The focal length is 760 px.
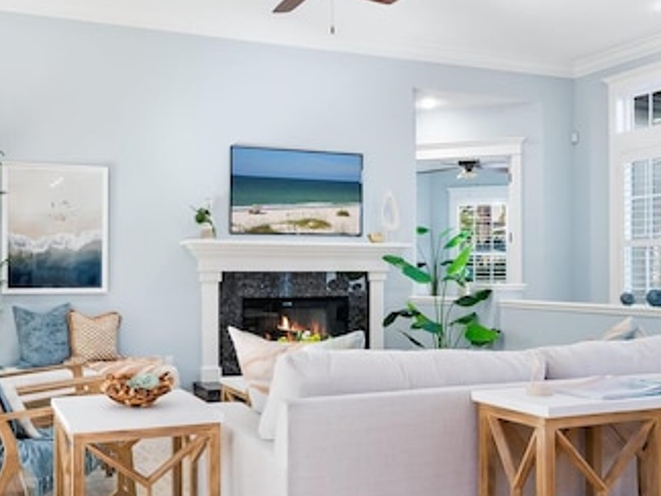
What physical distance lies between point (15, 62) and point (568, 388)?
478cm

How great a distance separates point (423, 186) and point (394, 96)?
473 cm

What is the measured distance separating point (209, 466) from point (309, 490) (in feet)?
1.47

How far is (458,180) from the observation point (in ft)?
37.6

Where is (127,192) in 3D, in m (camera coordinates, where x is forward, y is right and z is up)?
(5.99, -1.63, 0.44)

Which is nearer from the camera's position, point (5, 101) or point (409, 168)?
point (5, 101)

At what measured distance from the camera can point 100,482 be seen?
3954 mm

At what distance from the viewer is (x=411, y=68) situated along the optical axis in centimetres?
726

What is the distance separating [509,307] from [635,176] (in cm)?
206

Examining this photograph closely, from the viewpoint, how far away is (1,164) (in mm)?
5561

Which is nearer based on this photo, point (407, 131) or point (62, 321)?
point (62, 321)

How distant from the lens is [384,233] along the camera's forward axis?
7075 mm

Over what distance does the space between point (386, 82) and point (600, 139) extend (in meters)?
2.21

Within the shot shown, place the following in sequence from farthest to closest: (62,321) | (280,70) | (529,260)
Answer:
(529,260) → (280,70) → (62,321)

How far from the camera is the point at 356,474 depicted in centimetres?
246

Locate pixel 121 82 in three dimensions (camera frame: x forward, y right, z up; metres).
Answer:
(6.00, -1.68, 1.32)

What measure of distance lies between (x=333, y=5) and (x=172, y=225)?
2.17m

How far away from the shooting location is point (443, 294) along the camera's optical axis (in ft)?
23.6

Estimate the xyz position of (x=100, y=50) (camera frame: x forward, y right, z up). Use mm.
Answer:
(5946, -1825, 1568)

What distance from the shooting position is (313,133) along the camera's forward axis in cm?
678

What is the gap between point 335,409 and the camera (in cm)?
243

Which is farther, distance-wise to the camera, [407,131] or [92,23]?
[407,131]

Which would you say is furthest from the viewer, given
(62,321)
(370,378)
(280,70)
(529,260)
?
(529,260)
